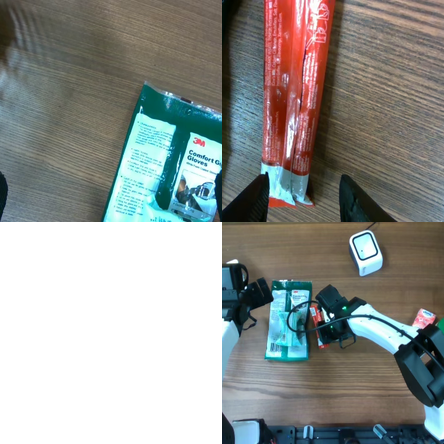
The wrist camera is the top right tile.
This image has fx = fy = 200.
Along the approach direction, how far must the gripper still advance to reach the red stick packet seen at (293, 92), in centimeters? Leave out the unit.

1.0

